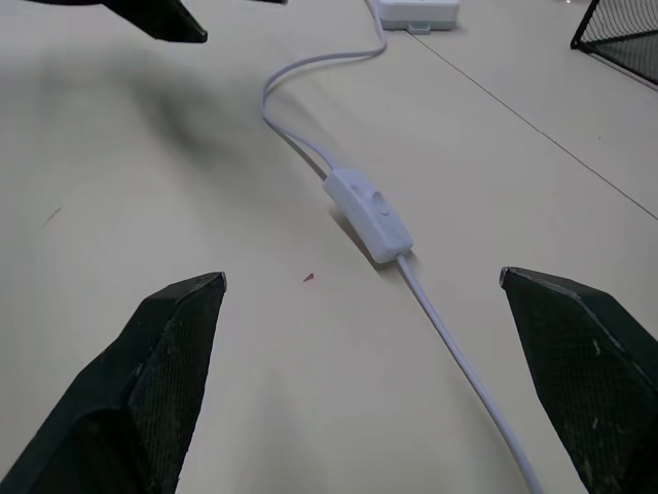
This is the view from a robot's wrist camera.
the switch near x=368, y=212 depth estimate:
21.4 centimeters
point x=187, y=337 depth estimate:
7.6 centimeters
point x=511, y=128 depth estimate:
33.1 centimeters
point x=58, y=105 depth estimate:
30.5 centimeters
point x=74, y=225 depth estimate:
22.8 centimeters
